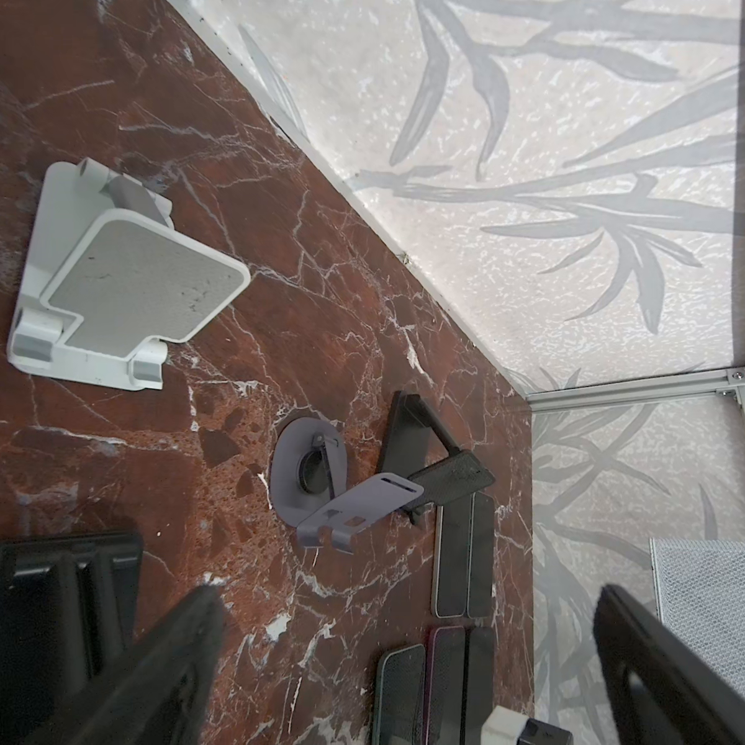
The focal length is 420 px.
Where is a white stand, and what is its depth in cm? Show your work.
Position in the image: (125, 291)
Edges: (25, 258), (227, 304)
Size in pixels = √((227 − 25)² + (304 − 258)²) = 207 px
True size ≈ 10.1 cm
Depth = focal length × true size ÷ size in pixels = 420 × 10.1 ÷ 207 = 20.5 cm
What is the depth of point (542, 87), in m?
0.37
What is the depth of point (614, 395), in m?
0.81
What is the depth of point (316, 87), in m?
0.39
